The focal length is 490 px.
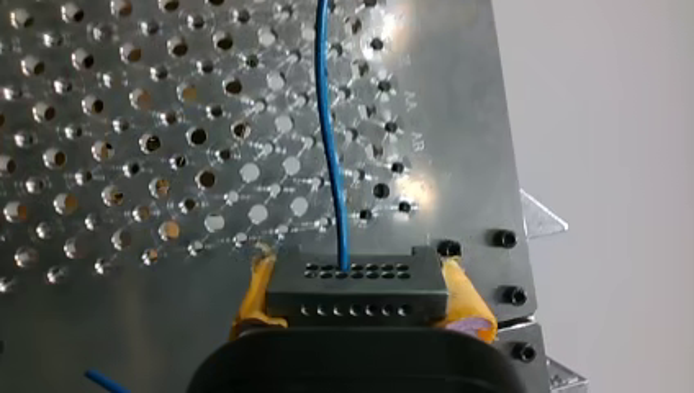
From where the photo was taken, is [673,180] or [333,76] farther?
[673,180]

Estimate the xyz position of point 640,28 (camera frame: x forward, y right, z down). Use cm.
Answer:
(27.7, 16.4, -10.2)

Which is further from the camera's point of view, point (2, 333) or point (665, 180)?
point (665, 180)

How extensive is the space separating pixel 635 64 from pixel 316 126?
187 mm

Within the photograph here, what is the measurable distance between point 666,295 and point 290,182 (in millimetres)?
235

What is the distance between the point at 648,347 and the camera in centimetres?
29.7

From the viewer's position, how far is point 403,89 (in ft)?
0.784

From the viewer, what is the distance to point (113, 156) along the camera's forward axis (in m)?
0.217

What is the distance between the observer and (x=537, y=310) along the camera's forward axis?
280 mm

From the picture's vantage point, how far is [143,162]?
219mm

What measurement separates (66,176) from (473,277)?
195 millimetres

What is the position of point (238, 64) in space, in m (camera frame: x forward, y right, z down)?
(0.224, -0.050, -0.066)

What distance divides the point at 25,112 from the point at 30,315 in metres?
0.087

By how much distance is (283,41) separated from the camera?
227mm

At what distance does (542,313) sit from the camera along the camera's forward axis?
0.280m

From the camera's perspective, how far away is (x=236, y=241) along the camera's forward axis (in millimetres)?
228

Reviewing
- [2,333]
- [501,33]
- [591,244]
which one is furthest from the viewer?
[591,244]

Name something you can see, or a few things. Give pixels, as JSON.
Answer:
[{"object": "blue cable", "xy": [331, 154]}, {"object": "black connector block", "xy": [360, 297]}]
